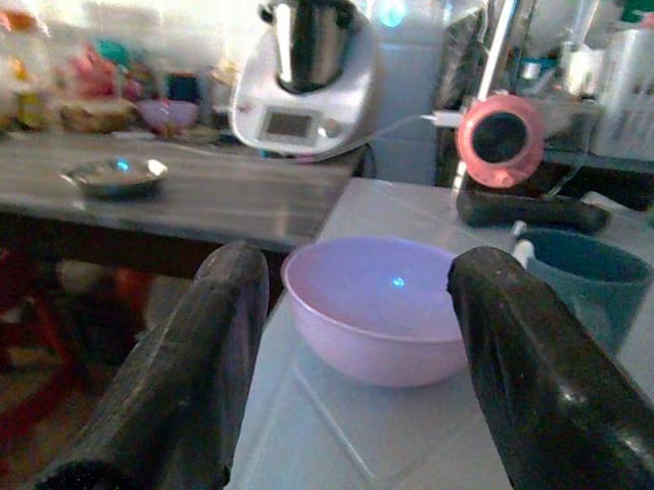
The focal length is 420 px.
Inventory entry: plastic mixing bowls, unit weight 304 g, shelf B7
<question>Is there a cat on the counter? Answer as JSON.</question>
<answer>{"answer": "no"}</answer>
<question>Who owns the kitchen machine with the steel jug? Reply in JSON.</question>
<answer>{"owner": null, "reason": "The photo can't show who owns it."}</answer>
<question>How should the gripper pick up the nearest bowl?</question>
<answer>Grip it gently by the rim and keep it level as it is lifted.</answer>
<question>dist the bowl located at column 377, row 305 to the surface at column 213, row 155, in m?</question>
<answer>About 0.676 m</answer>
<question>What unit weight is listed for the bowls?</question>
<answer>The listed unit weight is 304 g.</answer>
